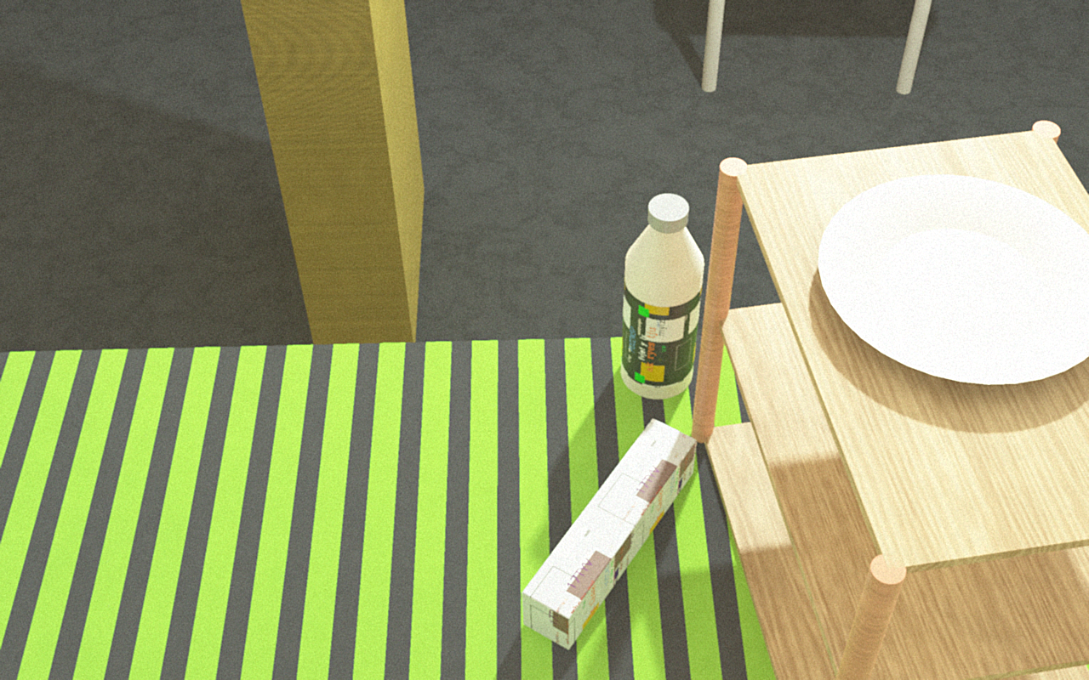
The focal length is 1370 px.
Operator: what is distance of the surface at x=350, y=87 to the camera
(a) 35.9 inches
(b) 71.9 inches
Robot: b
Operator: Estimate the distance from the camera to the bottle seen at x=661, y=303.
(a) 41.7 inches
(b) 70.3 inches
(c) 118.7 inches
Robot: a
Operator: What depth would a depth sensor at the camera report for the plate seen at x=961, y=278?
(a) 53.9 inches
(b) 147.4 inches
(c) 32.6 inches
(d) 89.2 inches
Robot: c
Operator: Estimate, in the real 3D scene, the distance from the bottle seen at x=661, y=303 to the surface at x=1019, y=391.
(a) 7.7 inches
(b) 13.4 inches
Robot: b
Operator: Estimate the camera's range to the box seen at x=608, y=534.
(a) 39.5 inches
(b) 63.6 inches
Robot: a
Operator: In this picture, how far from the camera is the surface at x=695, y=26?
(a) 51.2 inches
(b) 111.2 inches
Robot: b
